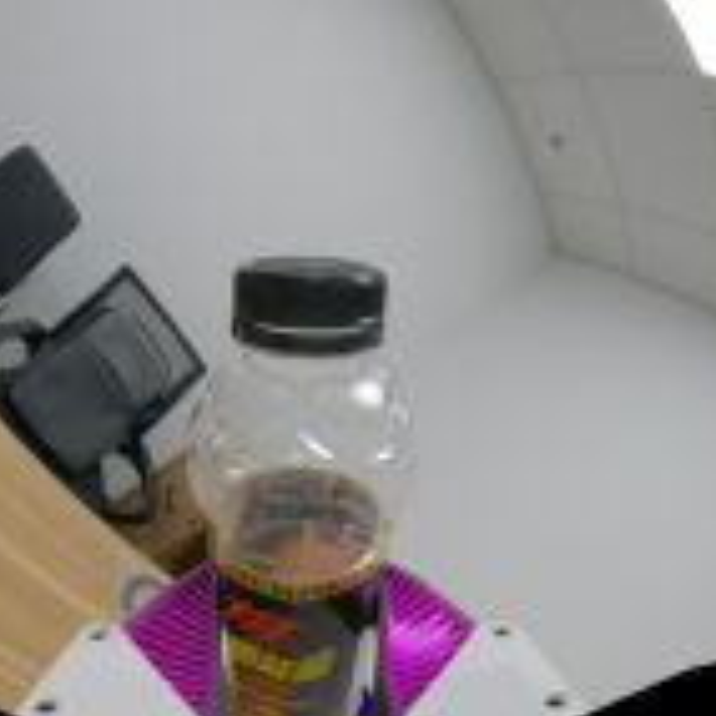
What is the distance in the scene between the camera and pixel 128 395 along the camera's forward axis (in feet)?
3.46

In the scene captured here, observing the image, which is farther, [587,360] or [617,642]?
[587,360]

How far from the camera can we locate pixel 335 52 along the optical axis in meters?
1.45

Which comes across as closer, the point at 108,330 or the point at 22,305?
the point at 108,330

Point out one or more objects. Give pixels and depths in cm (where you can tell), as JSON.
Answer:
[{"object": "plain white wall", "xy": [340, 63], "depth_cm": 147.6}, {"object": "bright ceiling light", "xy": [703, 12]}, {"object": "black office chair", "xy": [12, 229], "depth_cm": 97.9}]

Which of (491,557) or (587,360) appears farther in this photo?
(587,360)

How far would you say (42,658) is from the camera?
26.5 cm

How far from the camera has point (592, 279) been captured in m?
1.90

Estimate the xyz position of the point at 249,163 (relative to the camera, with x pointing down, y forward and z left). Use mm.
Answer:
(-729, 1489, 379)

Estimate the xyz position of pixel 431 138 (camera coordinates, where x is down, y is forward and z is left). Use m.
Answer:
(-0.951, 1.725, -0.340)

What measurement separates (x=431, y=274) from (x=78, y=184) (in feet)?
4.90

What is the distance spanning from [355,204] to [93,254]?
1.03 m

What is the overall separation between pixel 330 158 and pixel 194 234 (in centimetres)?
59.9

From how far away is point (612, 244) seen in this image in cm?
179.0

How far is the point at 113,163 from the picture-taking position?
1.29m

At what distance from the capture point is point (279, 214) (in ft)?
5.24

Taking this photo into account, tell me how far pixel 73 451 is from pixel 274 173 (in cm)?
118.7

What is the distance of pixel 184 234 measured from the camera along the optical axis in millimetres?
1480
